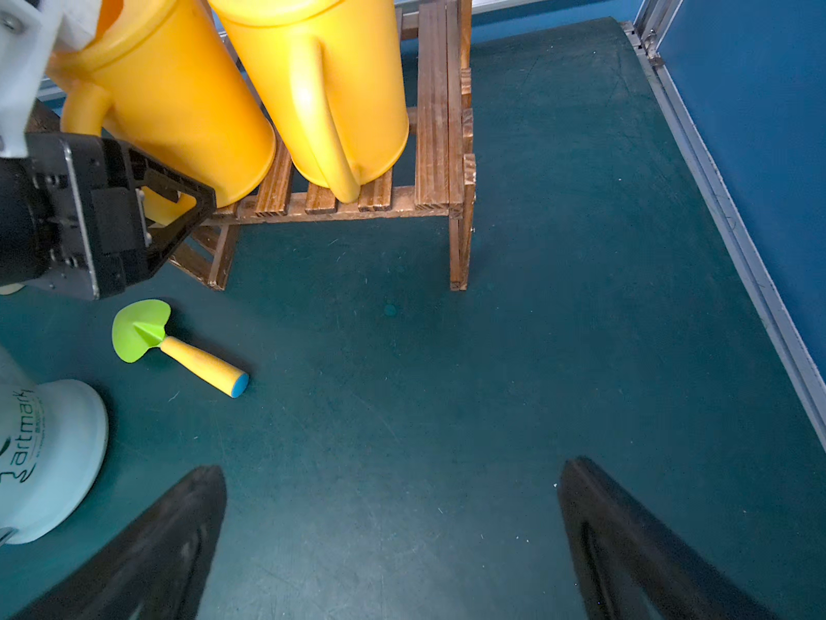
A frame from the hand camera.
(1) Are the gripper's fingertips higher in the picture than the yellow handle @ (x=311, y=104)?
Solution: No.
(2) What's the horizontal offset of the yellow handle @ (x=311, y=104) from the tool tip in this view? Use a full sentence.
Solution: The off-center distance of the yellow handle @ (x=311, y=104) from the gripper centerline is 2.9 centimetres left.
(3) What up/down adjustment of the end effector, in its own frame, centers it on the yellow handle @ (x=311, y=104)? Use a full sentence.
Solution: The up/down offset of the yellow handle @ (x=311, y=104) from the tool axis, in the gripper's frame, is 8.9 centimetres up.
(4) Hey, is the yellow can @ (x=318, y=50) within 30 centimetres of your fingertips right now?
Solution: Yes
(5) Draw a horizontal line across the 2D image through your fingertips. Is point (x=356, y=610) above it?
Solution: No.
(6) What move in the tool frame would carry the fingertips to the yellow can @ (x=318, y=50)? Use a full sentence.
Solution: The fingertips will meet the yellow can @ (x=318, y=50) after a gripper-frame move of 2.7 centimetres left, 10.9 centimetres up and 11.9 centimetres forward.
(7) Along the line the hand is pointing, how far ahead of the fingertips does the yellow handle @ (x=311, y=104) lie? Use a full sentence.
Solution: The fingertips would come level with the yellow handle @ (x=311, y=104) after a forward move of 10.8 centimetres.
